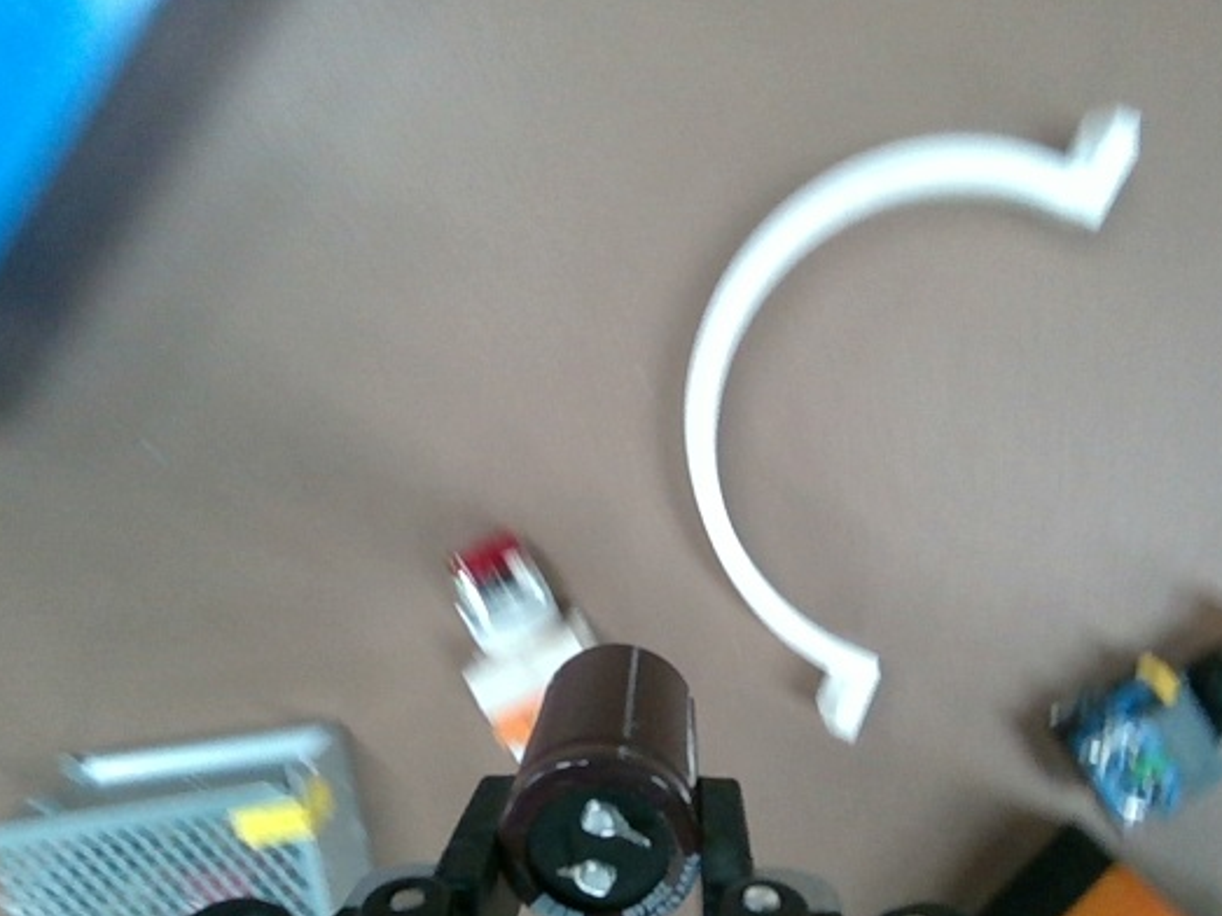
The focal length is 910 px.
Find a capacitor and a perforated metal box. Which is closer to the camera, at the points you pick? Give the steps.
Capacitor: at (601, 833), depth ≈ 13.5 cm
Perforated metal box: at (160, 833), depth ≈ 27.2 cm
Compare the depths: 13.5 < 27.2
Answer: capacitor
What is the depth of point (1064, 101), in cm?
27.3
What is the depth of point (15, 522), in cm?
29.4
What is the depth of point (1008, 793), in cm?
31.1
